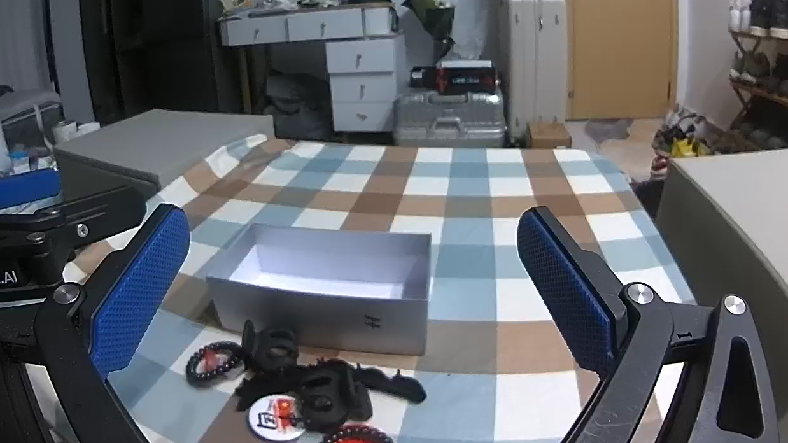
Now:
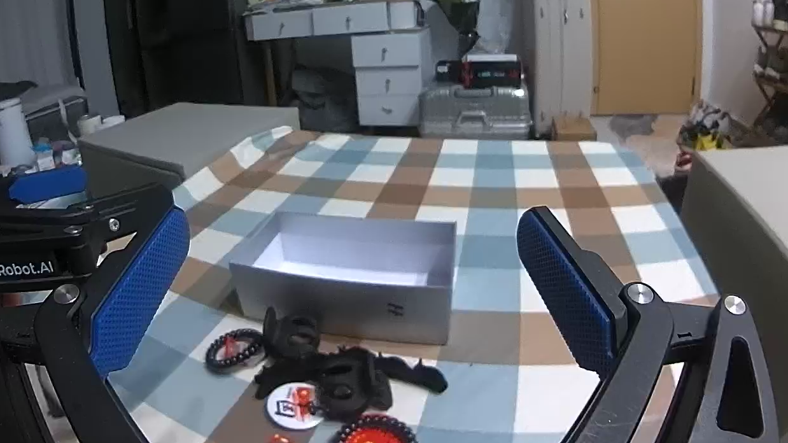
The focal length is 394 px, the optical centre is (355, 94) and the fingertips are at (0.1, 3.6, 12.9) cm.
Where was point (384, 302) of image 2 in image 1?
[361, 314]
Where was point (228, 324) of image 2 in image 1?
[207, 337]
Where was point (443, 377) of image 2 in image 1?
[421, 387]
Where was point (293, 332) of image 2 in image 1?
[271, 345]
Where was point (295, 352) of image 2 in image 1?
[274, 365]
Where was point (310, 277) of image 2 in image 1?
[287, 290]
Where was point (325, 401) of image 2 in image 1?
[306, 413]
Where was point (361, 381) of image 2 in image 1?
[340, 392]
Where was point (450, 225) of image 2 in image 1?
[426, 236]
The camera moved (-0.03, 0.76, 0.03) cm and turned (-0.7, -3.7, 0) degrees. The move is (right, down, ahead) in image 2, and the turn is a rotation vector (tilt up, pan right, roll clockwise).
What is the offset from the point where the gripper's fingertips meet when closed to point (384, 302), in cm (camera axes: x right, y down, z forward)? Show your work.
In image 1: (361, 314)
Lens distortion: too large to triangulate
Depth by eye ≈ 26.0 cm
Right of the camera ≈ 2.1 cm
Down from the camera ≈ 15.3 cm
From the fingertips = (right, down, depth) - fingertips = (2.1, 15.3, 26.0) - (0.1, 3.6, 12.9) = (2.0, 11.7, 13.1) cm
Between the fingers? no
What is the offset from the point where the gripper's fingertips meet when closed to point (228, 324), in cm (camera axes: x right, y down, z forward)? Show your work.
In image 1: (207, 337)
Lens distortion: too large to triangulate
Depth by eye ≈ 29.5 cm
Right of the camera ≈ -11.4 cm
Down from the camera ≈ 20.6 cm
From the fingertips = (right, down, depth) - fingertips = (-11.4, 20.6, 29.5) - (0.1, 3.6, 12.9) = (-11.5, 17.0, 16.6) cm
Between the fingers? no
